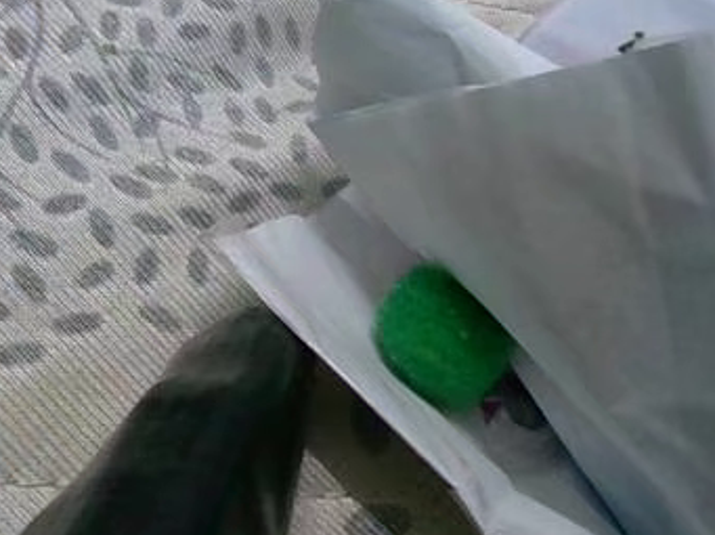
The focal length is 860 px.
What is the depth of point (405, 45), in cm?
9.9
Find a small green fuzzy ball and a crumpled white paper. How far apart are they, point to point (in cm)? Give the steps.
Small green fuzzy ball: at (441, 332), depth ≈ 10.0 cm
Crumpled white paper: at (617, 238), depth ≈ 8.1 cm
Difference in the image plane ≈ 1.9 cm
Depth difference = 10.0 - 8.1 = 1.9 cm
Distance = √(difference in the image plane² + depth difference²) = √(1.9² + 1.9²) = 2.7 cm
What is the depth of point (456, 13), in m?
0.095
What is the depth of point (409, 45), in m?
0.098
